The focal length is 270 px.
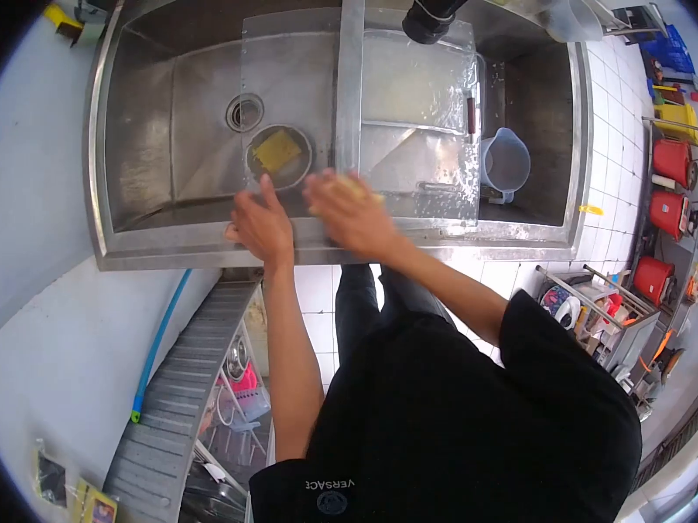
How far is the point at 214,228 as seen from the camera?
0.46 meters

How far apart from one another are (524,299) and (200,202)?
2.829 feet

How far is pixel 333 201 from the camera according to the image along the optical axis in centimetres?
41.4

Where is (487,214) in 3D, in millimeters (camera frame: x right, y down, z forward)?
(405, -143, 705)

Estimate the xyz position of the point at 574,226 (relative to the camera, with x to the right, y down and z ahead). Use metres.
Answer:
(0.560, -0.093, 0.488)

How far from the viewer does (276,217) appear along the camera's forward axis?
40.4 centimetres

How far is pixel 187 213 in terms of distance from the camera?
719 millimetres

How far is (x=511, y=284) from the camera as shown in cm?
156.3

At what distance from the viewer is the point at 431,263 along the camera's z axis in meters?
0.41

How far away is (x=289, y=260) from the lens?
0.41 metres

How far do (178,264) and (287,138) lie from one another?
410 millimetres

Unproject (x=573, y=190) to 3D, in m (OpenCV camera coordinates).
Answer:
(0.536, -0.177, 0.457)

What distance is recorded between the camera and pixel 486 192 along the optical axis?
2.304ft

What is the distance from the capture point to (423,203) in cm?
45.1
